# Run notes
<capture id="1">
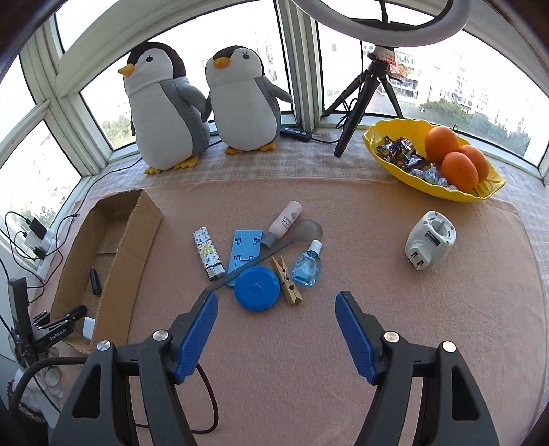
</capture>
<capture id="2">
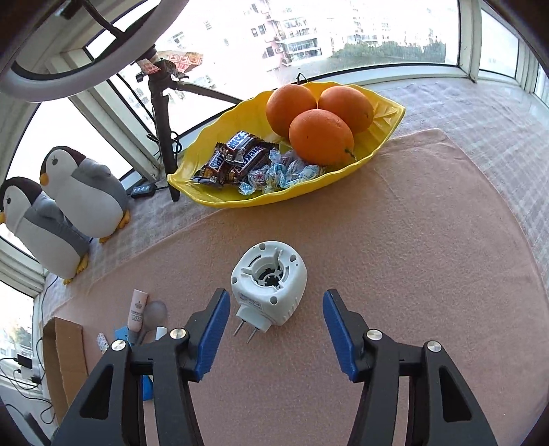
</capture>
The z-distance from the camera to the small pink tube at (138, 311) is 21.7 cm.
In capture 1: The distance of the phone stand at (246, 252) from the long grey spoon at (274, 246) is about 3.6 cm.
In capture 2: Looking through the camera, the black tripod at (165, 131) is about 22.9 cm away.
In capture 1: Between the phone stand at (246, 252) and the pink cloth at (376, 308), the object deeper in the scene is the phone stand.
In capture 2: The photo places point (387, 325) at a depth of 15.5 cm.
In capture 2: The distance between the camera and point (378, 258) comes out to 18.3 cm.
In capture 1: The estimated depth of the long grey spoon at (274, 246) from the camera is 25.7 cm.
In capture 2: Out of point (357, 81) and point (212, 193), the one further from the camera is point (357, 81).
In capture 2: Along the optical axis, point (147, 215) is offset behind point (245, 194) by 6.8 cm.
